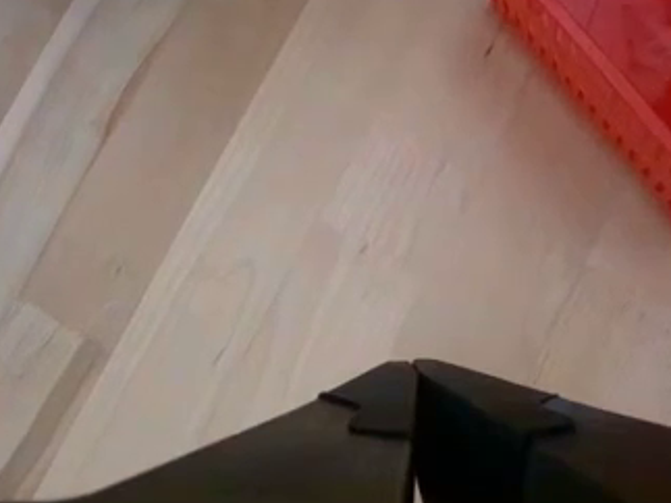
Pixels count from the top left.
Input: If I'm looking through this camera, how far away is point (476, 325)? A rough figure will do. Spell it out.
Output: Twenty-four centimetres
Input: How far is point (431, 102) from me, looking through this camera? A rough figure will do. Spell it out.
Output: Twenty-seven centimetres
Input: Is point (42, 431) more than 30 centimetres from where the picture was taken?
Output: No
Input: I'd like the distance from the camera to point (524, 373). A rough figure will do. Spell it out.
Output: Twenty-four centimetres
